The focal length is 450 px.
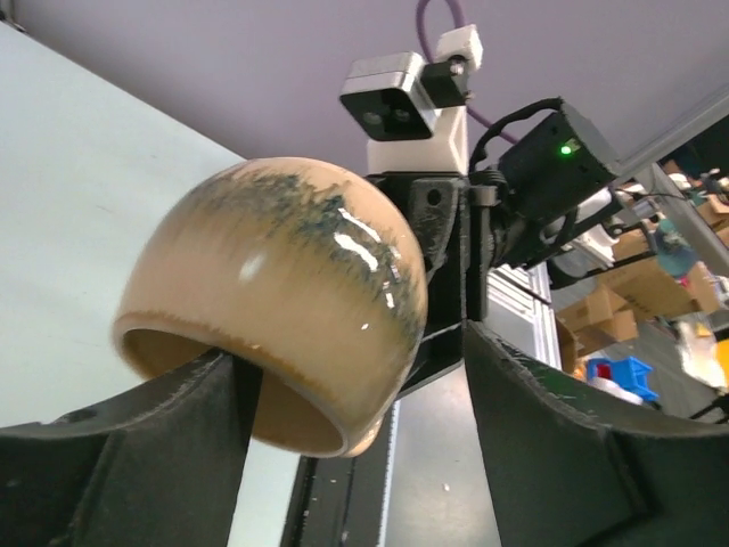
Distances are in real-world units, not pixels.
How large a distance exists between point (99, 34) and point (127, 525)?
902 mm

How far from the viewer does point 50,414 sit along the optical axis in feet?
1.618

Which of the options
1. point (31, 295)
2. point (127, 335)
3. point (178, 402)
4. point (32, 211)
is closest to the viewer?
point (178, 402)

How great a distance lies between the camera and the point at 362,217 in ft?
0.466

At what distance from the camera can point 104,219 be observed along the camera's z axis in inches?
25.00

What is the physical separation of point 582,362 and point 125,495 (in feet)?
8.057

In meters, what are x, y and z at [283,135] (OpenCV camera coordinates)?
(-0.163, -0.270, 0.845)

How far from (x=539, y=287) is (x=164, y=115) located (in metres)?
0.977

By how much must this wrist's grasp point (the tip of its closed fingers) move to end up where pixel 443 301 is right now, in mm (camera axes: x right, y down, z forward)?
(41, -5, 84)

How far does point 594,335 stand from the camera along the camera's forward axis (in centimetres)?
213.3

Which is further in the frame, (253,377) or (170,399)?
(253,377)

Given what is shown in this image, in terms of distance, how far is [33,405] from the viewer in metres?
0.489

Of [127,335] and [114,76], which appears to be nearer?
[127,335]

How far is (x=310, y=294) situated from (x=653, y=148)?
33.90 inches

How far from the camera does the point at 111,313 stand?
58.0 centimetres

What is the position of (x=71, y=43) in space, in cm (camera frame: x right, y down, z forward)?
(-50.9, -39.9, 75.5)

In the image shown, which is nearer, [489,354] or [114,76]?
[489,354]

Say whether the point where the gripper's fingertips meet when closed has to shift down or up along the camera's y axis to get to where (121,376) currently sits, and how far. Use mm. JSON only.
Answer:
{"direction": "down", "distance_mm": 106}

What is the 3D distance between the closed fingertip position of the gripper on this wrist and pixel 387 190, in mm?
110

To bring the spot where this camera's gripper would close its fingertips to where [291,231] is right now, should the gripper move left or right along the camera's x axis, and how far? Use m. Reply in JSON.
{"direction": "left", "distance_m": 0.020}

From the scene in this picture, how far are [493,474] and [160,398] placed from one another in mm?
83

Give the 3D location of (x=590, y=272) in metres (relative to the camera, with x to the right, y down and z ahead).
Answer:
(0.810, -0.015, 1.613)

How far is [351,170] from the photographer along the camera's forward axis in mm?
889

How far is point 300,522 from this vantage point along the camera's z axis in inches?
22.93

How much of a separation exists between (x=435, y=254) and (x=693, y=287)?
2.570 metres

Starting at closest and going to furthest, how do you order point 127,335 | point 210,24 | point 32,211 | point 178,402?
point 178,402, point 127,335, point 32,211, point 210,24

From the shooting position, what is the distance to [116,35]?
2.414 ft
